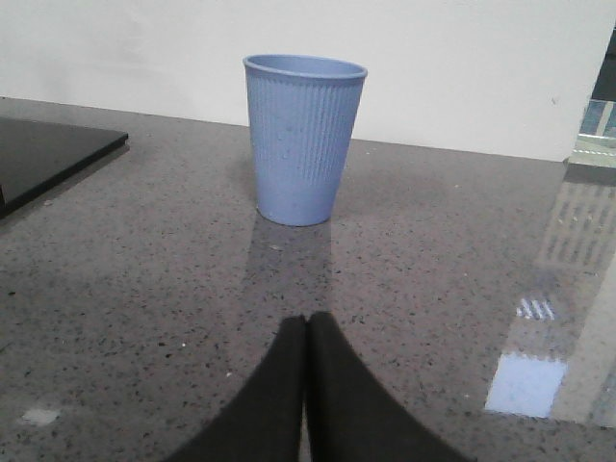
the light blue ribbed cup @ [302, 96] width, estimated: 66 mm
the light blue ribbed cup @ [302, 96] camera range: 282 mm
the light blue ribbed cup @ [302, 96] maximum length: 124 mm
